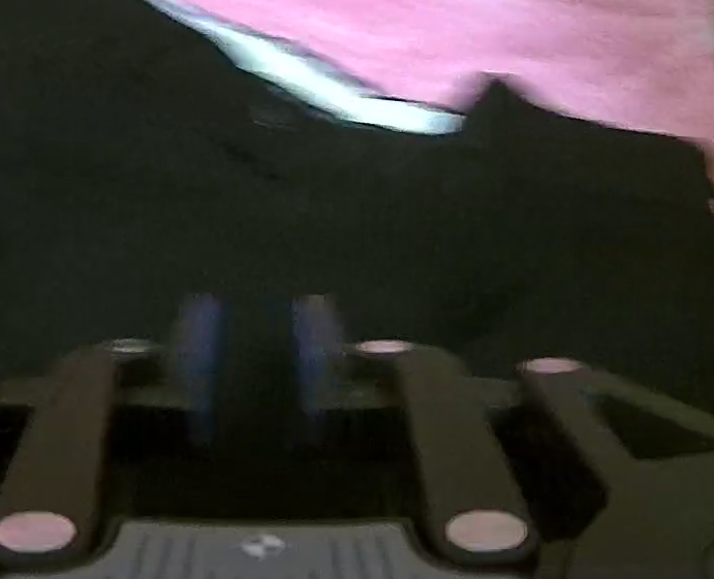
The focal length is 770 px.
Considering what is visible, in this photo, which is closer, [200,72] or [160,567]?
[160,567]

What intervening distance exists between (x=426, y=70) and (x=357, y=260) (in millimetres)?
131

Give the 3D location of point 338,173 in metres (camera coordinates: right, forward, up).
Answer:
(-0.007, 0.284, 0.042)

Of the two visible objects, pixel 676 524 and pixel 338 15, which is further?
pixel 338 15

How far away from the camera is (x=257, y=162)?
0.274 meters

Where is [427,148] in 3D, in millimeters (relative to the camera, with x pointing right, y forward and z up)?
(28, 304, 54)

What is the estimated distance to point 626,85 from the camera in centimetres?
40.8

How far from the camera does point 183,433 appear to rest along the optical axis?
91 millimetres

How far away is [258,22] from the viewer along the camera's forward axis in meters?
0.329

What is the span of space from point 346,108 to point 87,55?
10.4 cm

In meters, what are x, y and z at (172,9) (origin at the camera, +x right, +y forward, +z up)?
(-0.076, 0.305, 0.114)

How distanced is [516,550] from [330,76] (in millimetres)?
277

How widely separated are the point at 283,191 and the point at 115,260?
0.065 meters

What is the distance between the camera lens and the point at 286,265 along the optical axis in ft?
0.827

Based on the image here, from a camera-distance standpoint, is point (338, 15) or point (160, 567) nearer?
point (160, 567)

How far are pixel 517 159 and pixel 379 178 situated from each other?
65 millimetres

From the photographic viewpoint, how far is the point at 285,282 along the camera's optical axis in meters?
0.247

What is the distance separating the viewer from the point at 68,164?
245mm

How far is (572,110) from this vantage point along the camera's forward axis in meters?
0.378

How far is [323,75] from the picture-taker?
0.319 metres
